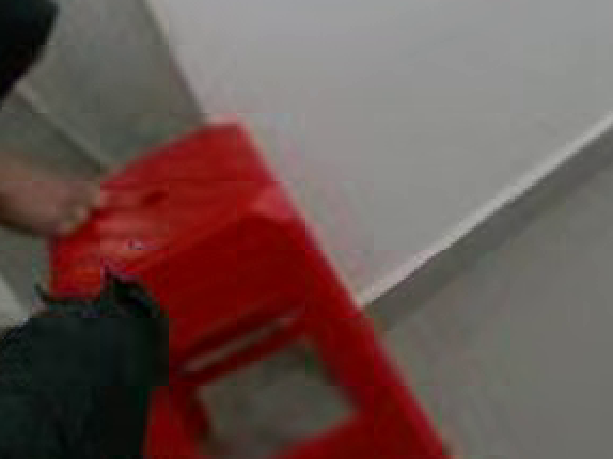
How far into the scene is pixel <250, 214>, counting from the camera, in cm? 85.1 cm
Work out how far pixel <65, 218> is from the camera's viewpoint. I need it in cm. 92.0 cm
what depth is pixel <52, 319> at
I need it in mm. 91 mm
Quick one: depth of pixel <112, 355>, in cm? 8.8 cm
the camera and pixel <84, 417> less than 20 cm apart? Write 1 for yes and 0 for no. 1
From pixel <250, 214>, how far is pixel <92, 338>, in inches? 30.1 in
